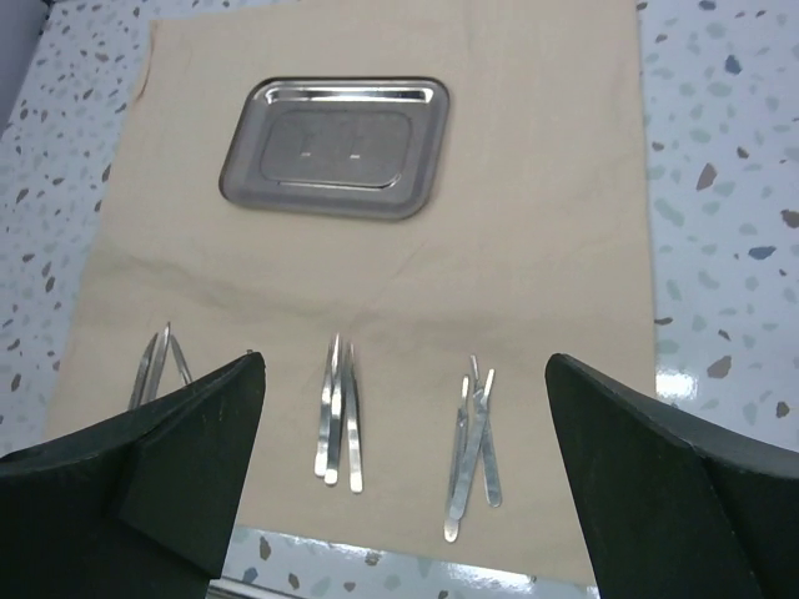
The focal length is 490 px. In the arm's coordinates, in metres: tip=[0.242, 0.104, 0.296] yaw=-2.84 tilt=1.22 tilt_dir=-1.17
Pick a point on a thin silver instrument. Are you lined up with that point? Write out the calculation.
Thin silver instrument: pixel (481, 414)
Going straight down, the gripper lands at: (497, 434)
Error right in the image ≈ -0.013 m
Error up in the image ≈ 0.017 m
Image right, in the arm's axes = (cos(yaw), sin(yaw)) = (cos(-2.84), sin(-2.84)) = (-0.955, -0.297)
Image up, in the arm's axes = (-sin(yaw), cos(yaw)) = (0.297, -0.955)
Move = error right * image right + error up * image up = -0.013 * (-0.955, -0.297) + 0.017 * (0.297, -0.955) = (0.017, -0.012) m
New position = tip + move = (0.242, 0.104) + (0.017, -0.012) = (0.259, 0.092) m
Length of the move = sqrt(0.017^2 + (-0.012)^2) = 0.021 m
Lined up (within 0.02 m)? 0.021 >= 0.02, so no
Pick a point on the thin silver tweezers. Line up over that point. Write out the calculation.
Thin silver tweezers: pixel (340, 383)
Going straight down, the gripper lands at: (497, 434)
Error right in the image ≈ -0.140 m
Error up in the image ≈ 0.049 m
Image right, in the arm's axes = (cos(yaw), sin(yaw)) = (cos(-2.84), sin(-2.84)) = (-0.955, -0.297)
Image up, in the arm's axes = (-sin(yaw), cos(yaw)) = (0.297, -0.955)
Move = error right * image right + error up * image up = -0.140 * (-0.955, -0.297) + 0.049 * (0.297, -0.955) = (0.148, -0.005) m
New position = tip + move = (0.242, 0.104) + (0.148, -0.005) = (0.390, 0.099) m
Length of the move = sqrt(0.148^2 + (-0.005)^2) = 0.148 m
Lined up already (within 0.02 m)? 0.148 >= 0.02, so no
